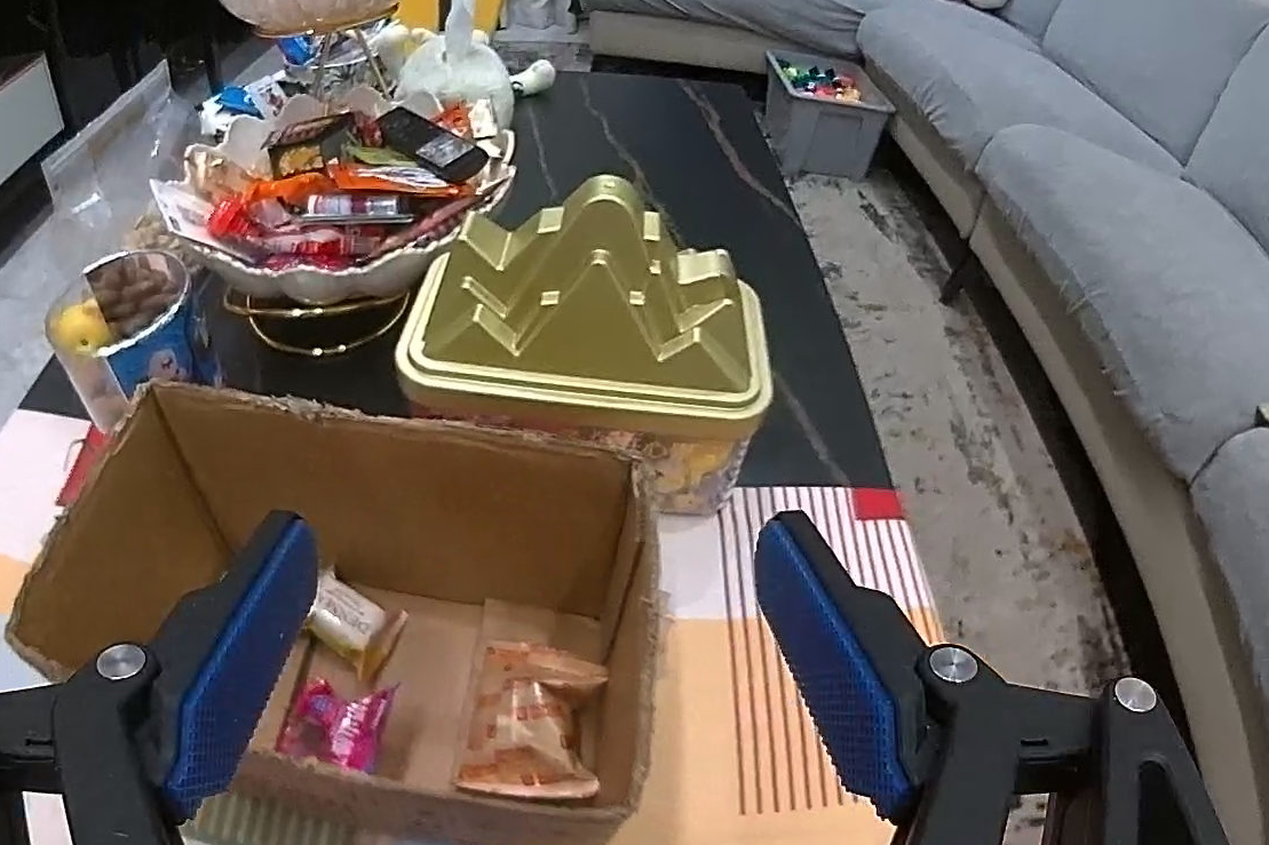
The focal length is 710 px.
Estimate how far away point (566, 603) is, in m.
0.356
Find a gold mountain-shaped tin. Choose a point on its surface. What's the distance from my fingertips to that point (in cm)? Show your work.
Where the fingertips would meet: pixel (542, 518), depth ≈ 12.9 cm
Gold mountain-shaped tin: pixel (573, 318), depth ≈ 36.0 cm
Forward = object depth − fingertip depth = 36.0 − 12.9 = 23.1 cm
Right of the fingertips ≈ 1.8 cm
Down from the fingertips ≈ -3.9 cm
Straight-line distance = √(forward² + right² + down²) = √(23.1² + 1.8² + (-3.9)²) = 23.5 cm
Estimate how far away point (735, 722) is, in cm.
32.4
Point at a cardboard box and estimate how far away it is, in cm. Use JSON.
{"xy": [498, 535], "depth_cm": 32.2}
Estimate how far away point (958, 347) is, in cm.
114.7
